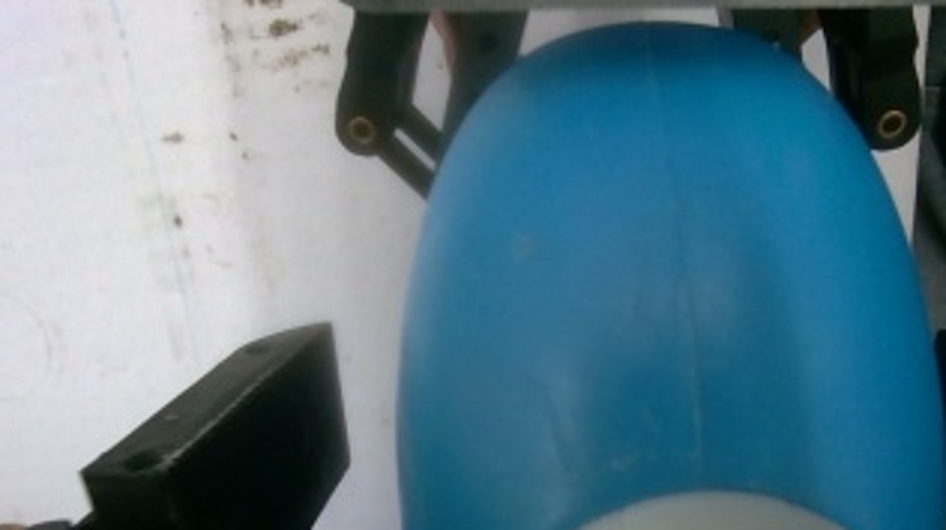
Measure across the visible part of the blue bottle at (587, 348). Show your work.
Real span ≈ 5.8 cm
Edge pixels: (402, 380), (916, 294)
Span in the image = √((916 - 402)² + (380 - 294)²) = 521 px
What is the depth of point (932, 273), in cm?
34.7
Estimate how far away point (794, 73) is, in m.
0.077
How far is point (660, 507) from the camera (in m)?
0.061
